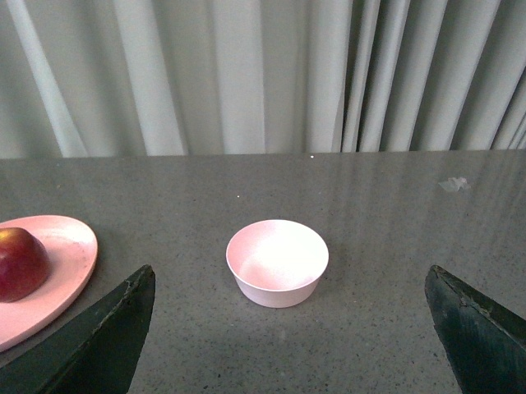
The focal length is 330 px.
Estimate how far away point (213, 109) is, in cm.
67.5
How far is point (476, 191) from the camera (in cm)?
58.5
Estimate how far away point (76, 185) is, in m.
0.616
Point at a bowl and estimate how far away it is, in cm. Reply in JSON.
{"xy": [278, 261], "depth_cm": 43.1}
